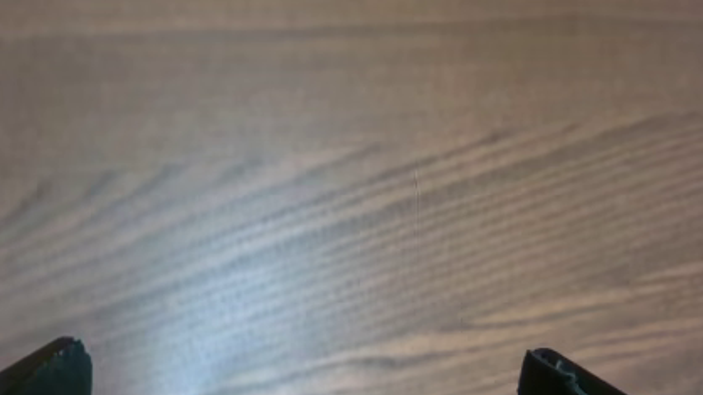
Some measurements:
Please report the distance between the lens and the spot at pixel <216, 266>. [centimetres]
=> 29.3
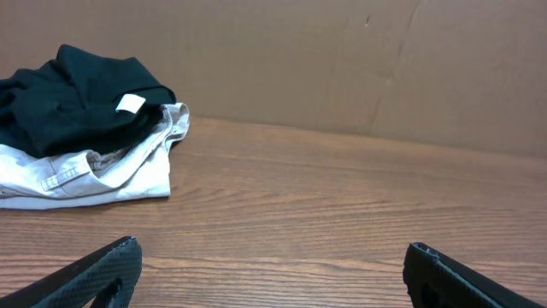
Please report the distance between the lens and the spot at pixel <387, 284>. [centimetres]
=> 30.9
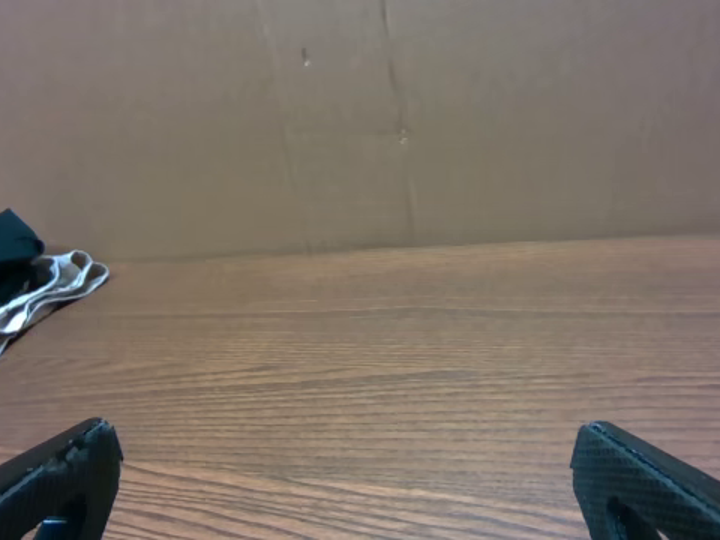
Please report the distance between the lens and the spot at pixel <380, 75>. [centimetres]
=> 56.9
